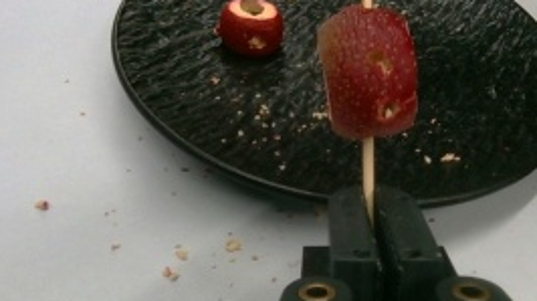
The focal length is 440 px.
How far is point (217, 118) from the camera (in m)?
0.168
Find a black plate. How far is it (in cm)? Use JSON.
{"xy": [239, 108], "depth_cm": 17.7}
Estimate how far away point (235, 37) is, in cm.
19.5
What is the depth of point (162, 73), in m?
0.176
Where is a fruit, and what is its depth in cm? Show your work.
Location: (249, 29)
Opposite edges: (221, 17), (281, 35)
Apparent size = √((281 - 221)² + (35 - 17)²) = 63 px
Actual size ≈ 2.7 cm
Distance from the camera = focal length · actual size / apparent size = 440 · 2.7 / 63 = 18.9 cm
